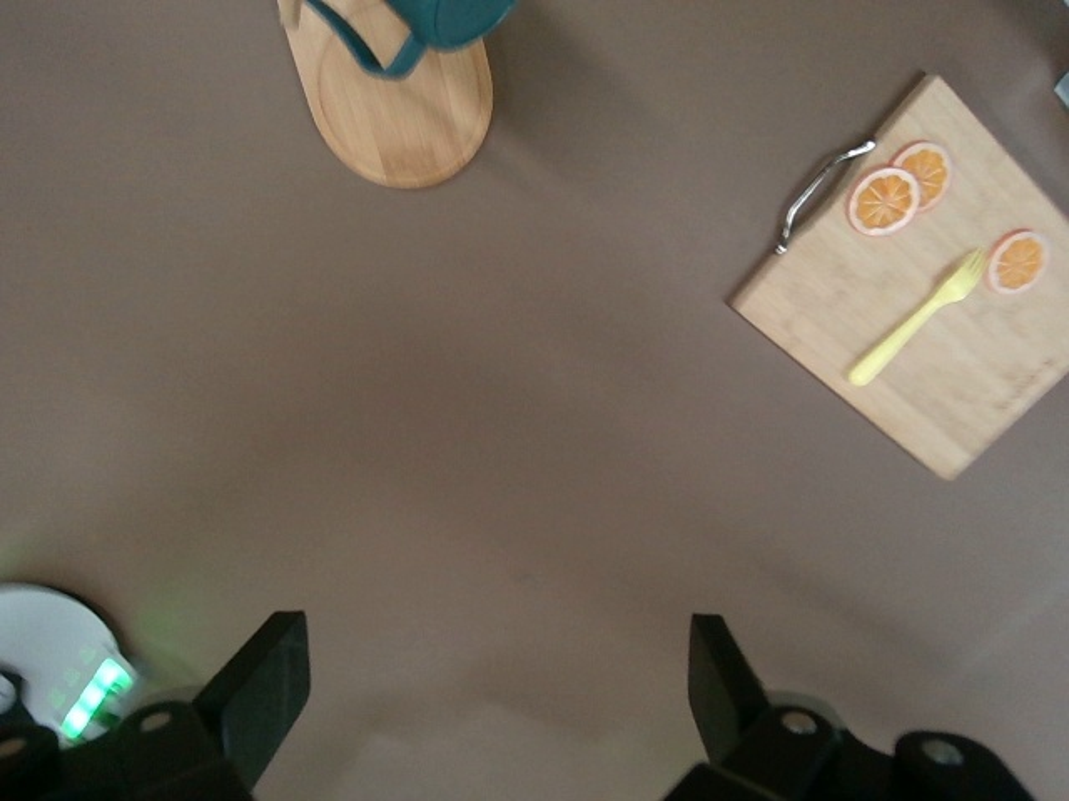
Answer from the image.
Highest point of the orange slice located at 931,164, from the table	1.9 cm
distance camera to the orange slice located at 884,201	54.7 cm
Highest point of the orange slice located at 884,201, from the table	2.0 cm
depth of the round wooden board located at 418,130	49.7 cm
